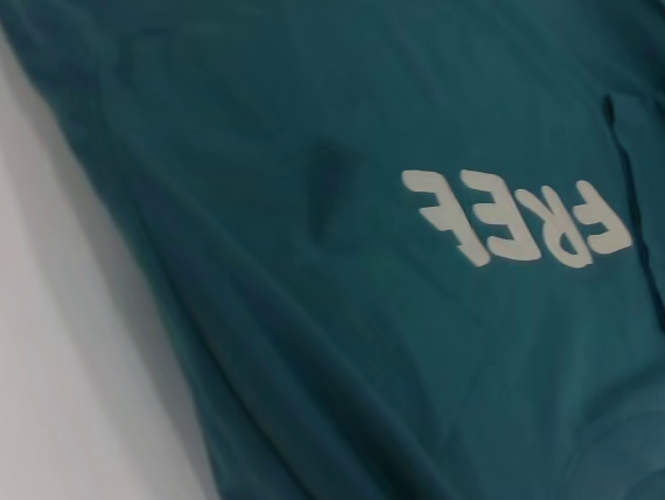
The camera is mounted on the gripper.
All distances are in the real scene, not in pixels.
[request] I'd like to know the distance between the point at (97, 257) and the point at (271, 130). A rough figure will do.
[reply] about 10 cm
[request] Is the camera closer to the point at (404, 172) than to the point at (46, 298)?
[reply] no
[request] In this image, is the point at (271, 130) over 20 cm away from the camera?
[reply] yes
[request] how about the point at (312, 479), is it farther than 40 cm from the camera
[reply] no
